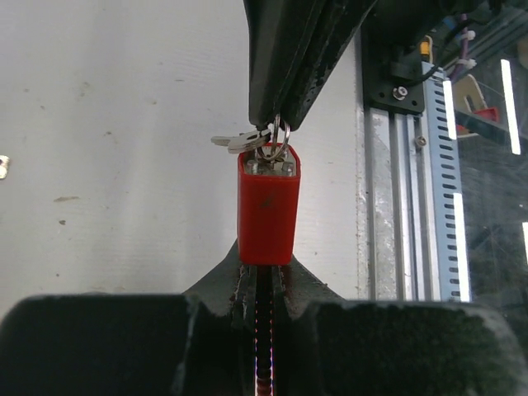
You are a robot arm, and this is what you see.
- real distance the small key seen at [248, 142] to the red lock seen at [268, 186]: 1.9 cm
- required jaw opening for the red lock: 1.7 cm
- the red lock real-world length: 3.1 cm
